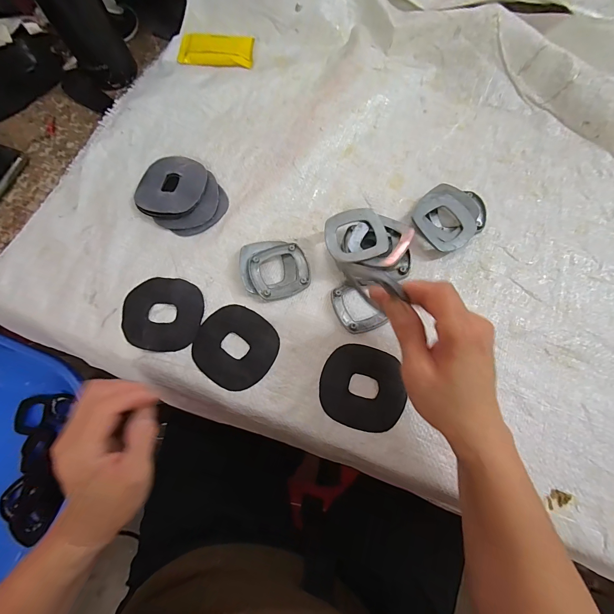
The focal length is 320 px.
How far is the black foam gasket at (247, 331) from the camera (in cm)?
32.2
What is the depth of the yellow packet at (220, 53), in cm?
43.4
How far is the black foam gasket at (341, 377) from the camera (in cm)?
30.8
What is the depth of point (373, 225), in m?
0.327
